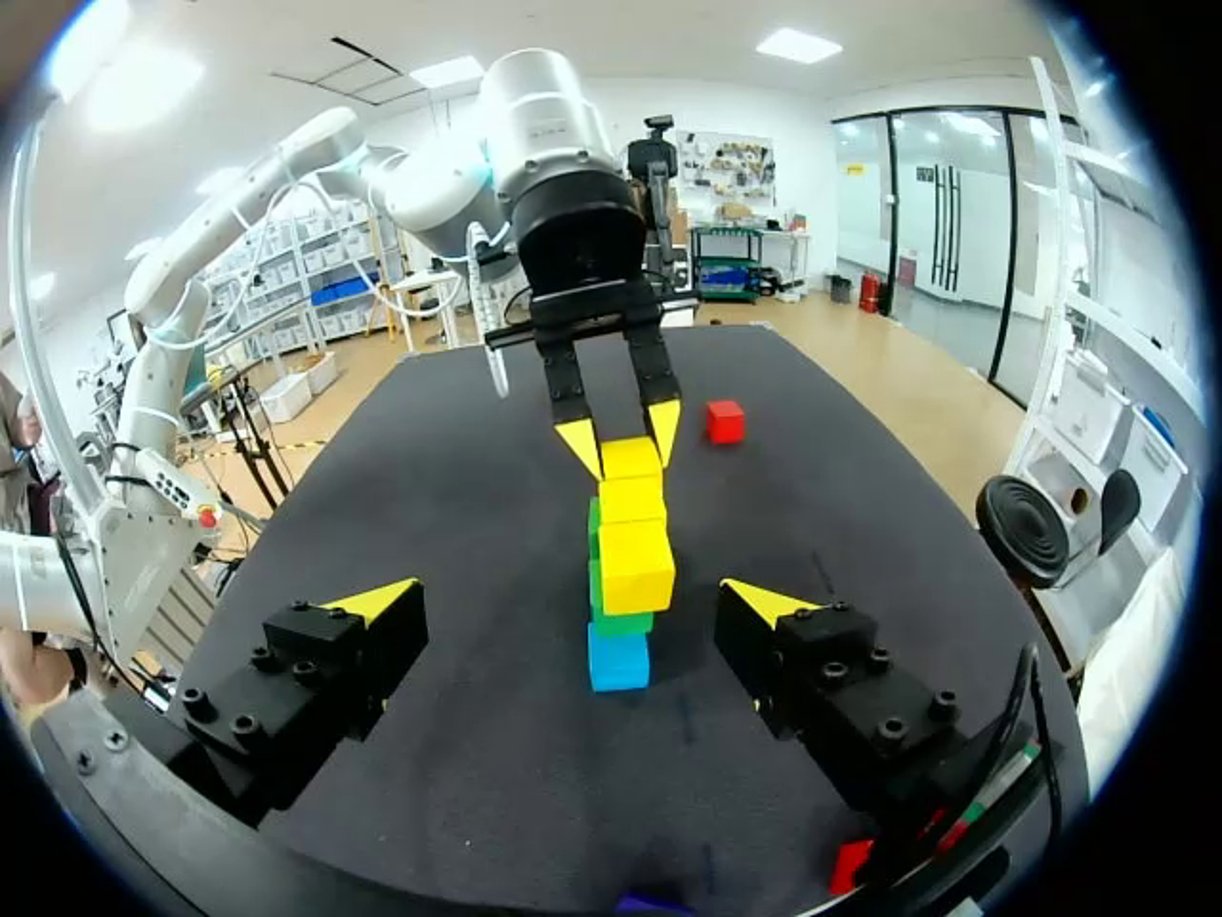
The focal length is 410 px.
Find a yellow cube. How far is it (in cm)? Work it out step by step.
Position in the image: (634, 549)
Edges: (602, 567), (673, 567)
Apparent span = 673 − 602 = 71 px
Actual span ≈ 2.9 cm
Distance = focal length × actual span / apparent span = 410 × 2.9 / 71 = 16.7 cm
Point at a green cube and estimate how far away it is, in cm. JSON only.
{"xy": [608, 625], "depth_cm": 18.7}
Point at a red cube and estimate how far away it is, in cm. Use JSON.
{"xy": [722, 419], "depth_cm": 36.8}
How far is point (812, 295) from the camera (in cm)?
385.0
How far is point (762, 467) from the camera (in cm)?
34.1
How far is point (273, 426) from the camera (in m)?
2.29
